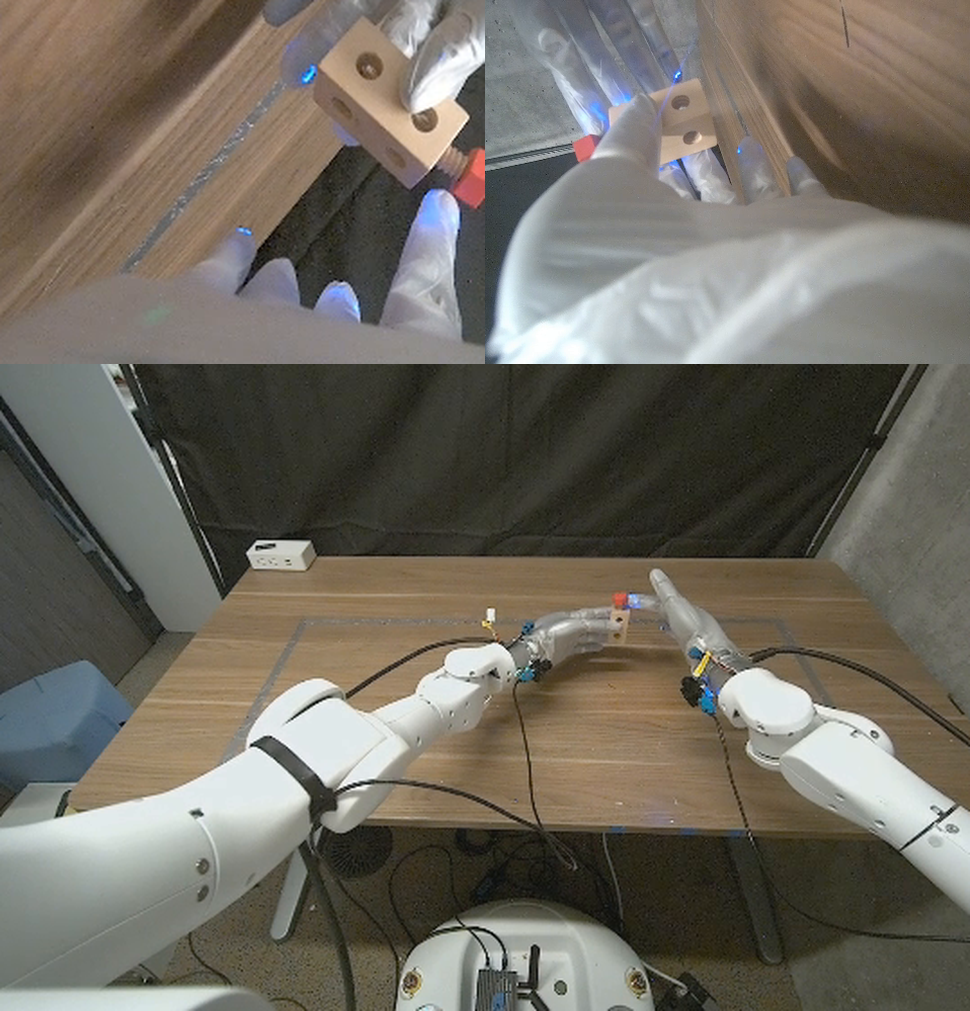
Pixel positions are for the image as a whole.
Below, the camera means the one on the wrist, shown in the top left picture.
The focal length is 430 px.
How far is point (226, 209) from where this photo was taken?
451 millimetres

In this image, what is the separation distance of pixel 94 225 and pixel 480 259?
476mm

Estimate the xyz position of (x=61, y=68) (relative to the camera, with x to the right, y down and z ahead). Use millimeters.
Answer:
(-73, -43, 226)

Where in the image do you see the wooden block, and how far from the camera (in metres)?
(392, 105), 0.173 metres

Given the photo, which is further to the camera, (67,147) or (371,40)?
(67,147)

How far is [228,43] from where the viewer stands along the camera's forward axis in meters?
0.296

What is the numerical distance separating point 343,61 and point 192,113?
152mm

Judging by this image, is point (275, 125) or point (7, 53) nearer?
point (7, 53)

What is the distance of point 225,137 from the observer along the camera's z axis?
0.364 meters

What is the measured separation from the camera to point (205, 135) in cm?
34.1

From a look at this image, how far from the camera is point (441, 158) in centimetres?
16.4

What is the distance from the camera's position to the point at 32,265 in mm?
295

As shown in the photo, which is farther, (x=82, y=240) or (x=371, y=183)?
(x=371, y=183)

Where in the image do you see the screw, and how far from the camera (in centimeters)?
(477, 171), 15.0 centimeters

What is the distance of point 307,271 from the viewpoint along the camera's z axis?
23.20 inches

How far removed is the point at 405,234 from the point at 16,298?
43.8cm

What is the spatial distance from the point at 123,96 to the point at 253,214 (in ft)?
0.911

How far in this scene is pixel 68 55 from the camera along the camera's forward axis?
22.5 cm

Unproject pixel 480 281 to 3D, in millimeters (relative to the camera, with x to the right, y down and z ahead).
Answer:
(325, 124, 528)
